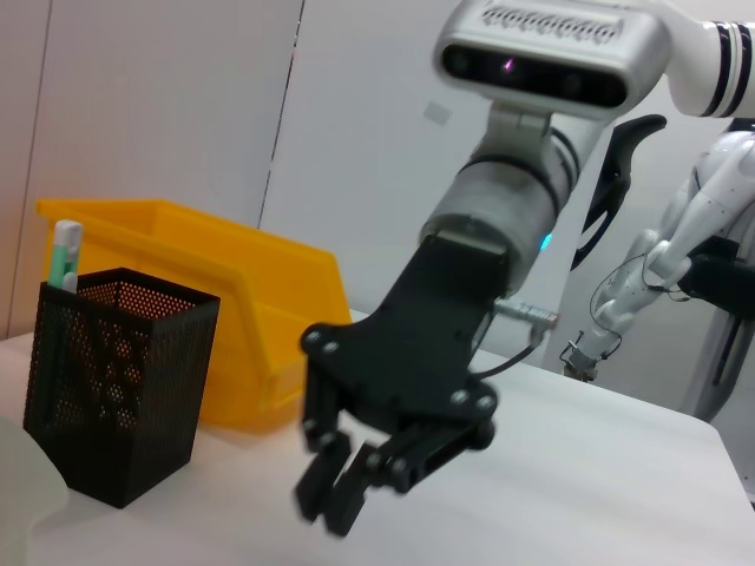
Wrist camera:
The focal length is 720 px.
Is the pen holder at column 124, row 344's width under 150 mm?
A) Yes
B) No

A

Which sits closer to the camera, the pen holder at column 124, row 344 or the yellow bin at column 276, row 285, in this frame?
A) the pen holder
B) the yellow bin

A

